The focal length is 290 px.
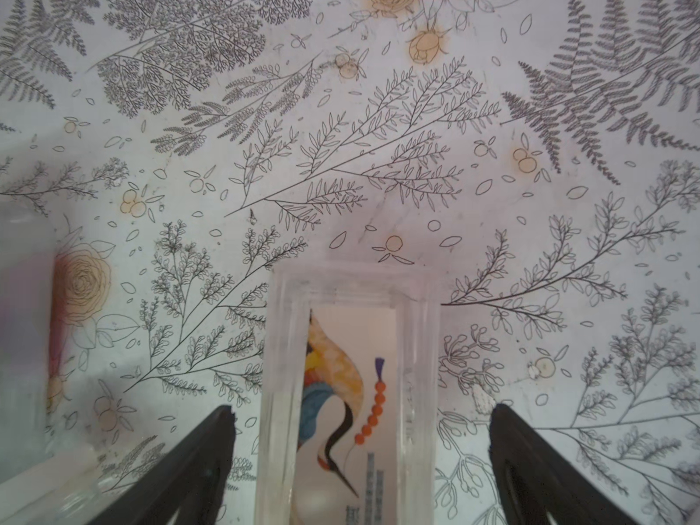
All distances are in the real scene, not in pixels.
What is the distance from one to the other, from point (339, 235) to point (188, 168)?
0.318ft

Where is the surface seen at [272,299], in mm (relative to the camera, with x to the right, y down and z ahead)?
(-40, 18, 156)

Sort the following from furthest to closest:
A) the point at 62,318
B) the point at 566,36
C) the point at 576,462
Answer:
the point at 62,318 → the point at 566,36 → the point at 576,462

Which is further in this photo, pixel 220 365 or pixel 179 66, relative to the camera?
pixel 179 66

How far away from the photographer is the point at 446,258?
148 millimetres

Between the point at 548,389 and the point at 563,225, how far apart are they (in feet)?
0.243

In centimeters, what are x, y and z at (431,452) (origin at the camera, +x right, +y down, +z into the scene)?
(3.8, 8.3, 13.8)

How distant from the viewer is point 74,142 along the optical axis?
0.611 ft

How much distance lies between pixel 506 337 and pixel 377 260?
0.072m

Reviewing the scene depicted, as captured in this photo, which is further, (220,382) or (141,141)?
(141,141)

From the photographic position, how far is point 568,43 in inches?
5.94

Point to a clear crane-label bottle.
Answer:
(348,345)

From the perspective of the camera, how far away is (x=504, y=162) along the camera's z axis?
14.9cm

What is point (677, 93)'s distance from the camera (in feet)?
0.460

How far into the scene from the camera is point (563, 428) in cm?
13.2

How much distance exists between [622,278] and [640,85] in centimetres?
9.5

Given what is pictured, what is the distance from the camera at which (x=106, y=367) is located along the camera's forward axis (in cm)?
16.7

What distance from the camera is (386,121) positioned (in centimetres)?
16.0
